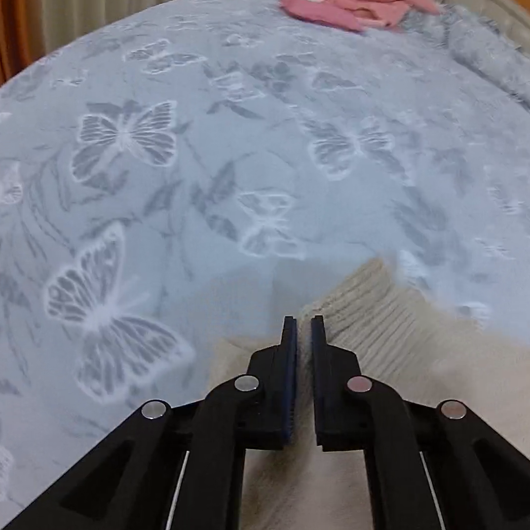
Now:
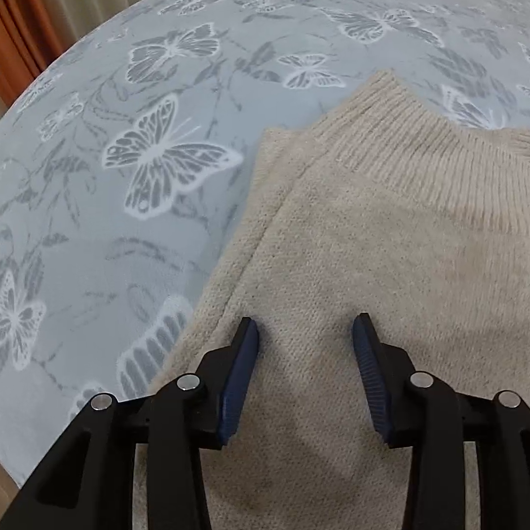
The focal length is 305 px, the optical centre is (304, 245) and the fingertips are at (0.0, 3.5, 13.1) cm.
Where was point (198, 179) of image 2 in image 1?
[151, 372]
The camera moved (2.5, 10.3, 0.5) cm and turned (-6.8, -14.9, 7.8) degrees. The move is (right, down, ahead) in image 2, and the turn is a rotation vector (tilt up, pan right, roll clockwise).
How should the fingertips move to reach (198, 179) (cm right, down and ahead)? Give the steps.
Same point in image 1: (151, 372)
Lens distortion: too large to triangulate
Estimated depth ≈ 17.2 cm
Right of the camera ≈ -6.3 cm
Down from the camera ≈ -4.0 cm
Offset = (right, down, depth) - fingertips = (-6.3, -4.0, 17.2) - (0.0, 3.5, 13.1) = (-6.3, -7.5, 4.1) cm
Between the fingers? no
